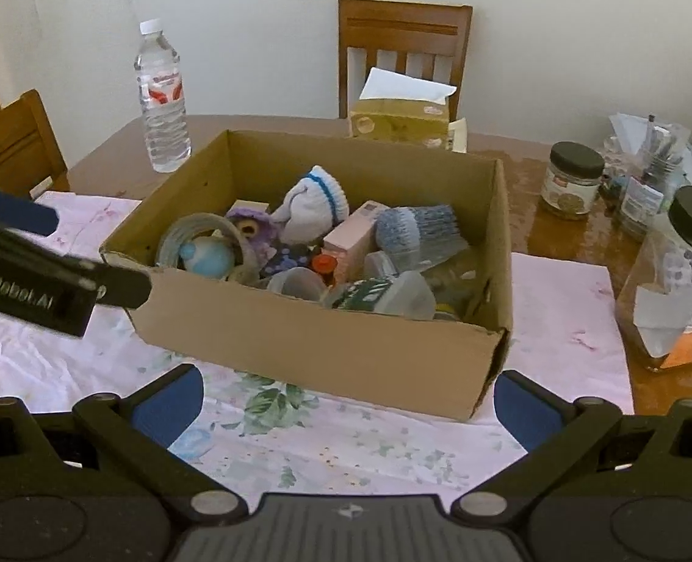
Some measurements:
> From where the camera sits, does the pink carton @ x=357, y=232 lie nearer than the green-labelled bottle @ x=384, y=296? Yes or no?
no
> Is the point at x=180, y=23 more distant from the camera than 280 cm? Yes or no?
no
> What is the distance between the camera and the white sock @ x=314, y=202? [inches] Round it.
16 in
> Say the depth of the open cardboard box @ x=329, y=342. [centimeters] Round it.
29 cm
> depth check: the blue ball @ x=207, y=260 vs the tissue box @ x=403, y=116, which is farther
the tissue box
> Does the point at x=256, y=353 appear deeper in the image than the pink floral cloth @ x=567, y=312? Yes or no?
no
